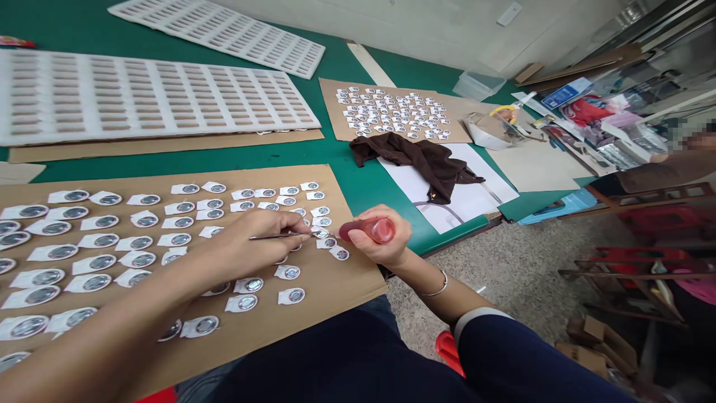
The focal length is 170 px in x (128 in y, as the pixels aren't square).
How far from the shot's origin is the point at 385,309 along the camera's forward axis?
1.301ft

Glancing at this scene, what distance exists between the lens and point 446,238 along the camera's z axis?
0.347 m

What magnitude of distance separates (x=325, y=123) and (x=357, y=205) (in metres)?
0.286

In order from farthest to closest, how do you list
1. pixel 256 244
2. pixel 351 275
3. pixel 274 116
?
pixel 274 116 → pixel 351 275 → pixel 256 244

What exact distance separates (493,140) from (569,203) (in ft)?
5.343

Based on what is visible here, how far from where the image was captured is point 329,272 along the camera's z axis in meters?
0.243

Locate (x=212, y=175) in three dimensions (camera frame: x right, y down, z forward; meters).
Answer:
(-0.249, -0.051, 0.283)

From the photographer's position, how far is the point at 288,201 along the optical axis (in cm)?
29.0

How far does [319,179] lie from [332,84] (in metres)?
0.426

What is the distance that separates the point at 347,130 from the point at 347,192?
0.224 m

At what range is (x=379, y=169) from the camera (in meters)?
0.398

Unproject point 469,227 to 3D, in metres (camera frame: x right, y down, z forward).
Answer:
(0.231, 0.082, 0.385)

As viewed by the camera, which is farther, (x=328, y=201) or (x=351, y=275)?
(x=328, y=201)

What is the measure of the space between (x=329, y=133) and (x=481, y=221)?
1.462ft

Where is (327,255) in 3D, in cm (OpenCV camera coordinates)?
(-5.5, 11.1, 25.6)

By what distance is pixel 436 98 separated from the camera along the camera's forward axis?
0.599 m

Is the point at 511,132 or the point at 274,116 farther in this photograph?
the point at 511,132

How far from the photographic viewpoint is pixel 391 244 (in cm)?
20.4

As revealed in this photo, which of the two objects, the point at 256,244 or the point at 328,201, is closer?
the point at 256,244

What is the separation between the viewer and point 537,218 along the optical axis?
66.73 inches

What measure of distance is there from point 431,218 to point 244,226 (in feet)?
1.056

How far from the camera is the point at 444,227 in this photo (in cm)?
35.6

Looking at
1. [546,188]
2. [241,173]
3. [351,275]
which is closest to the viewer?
[351,275]
